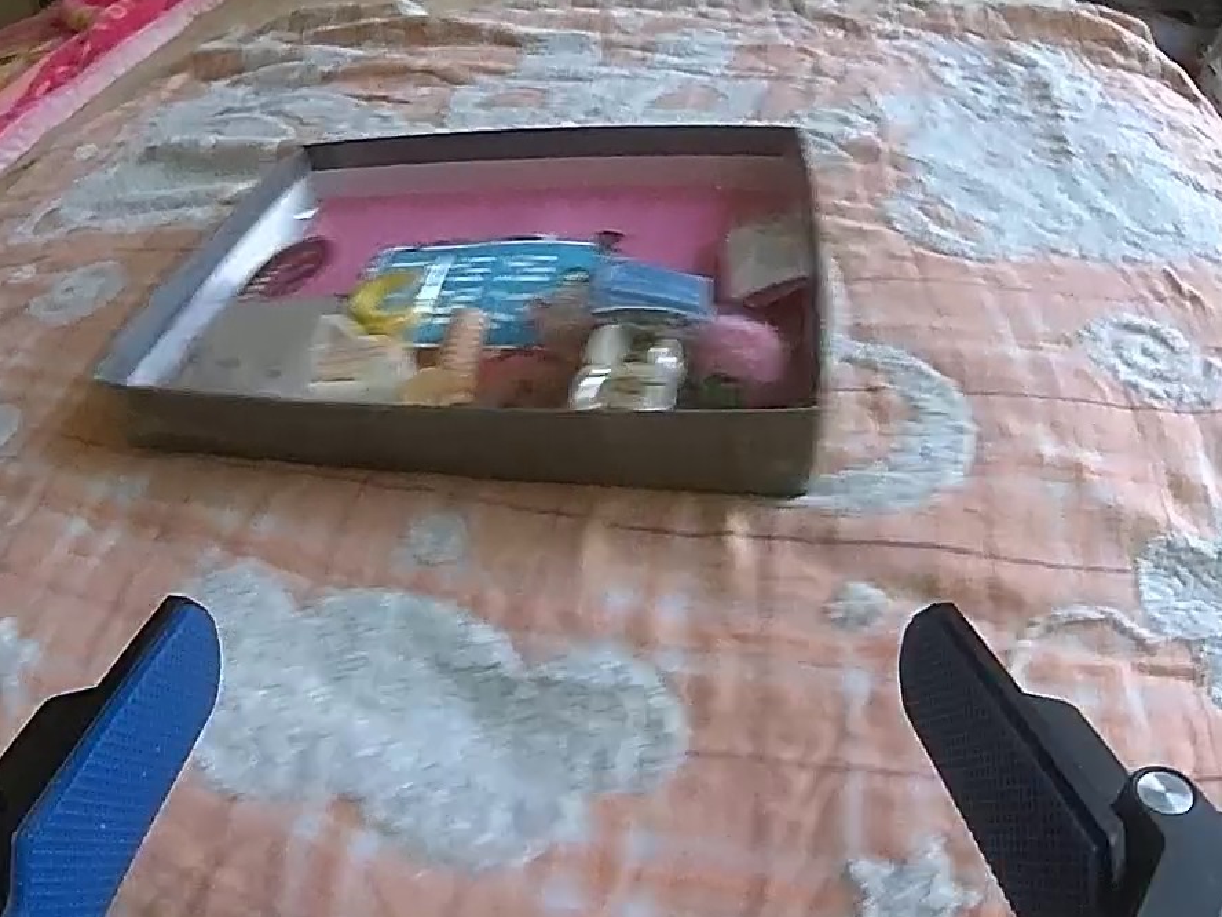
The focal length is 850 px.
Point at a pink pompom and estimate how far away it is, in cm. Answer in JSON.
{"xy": [739, 350], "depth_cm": 29.6}
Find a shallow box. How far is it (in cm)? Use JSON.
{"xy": [310, 194], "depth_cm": 50.1}
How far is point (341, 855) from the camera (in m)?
0.21
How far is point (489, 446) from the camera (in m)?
0.30
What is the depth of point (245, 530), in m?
0.30
